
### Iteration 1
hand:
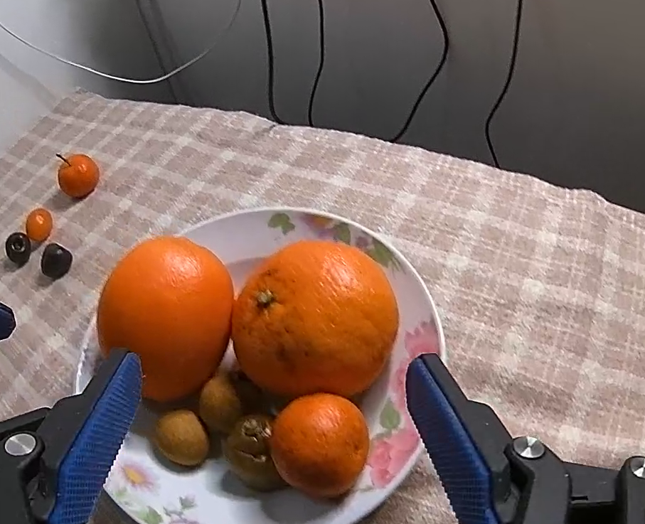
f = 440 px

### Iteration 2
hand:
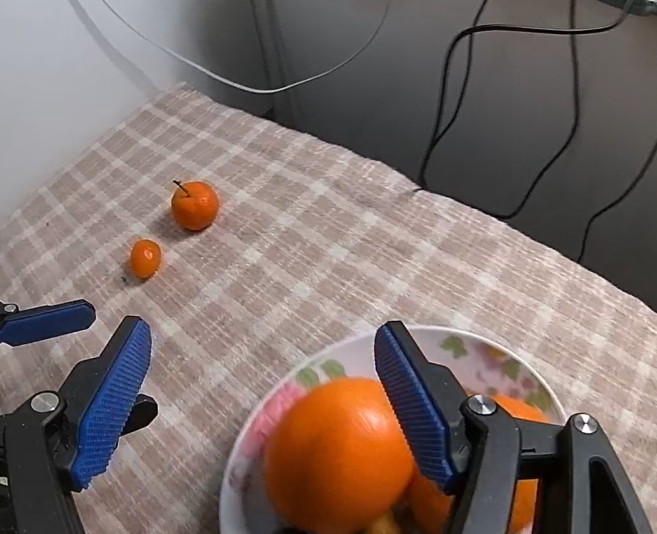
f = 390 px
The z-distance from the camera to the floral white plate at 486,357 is 0.193 m.
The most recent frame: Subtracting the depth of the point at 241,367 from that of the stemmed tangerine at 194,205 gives 0.042 m.
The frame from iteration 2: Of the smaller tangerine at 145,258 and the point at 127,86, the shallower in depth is the smaller tangerine at 145,258.
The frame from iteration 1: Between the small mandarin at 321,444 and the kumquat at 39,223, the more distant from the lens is the kumquat.
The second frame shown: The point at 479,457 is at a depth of 0.066 m.
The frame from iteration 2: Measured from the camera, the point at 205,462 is 0.195 m away.
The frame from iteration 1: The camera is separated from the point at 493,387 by 0.197 m.
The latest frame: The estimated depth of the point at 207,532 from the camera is 0.169 m.
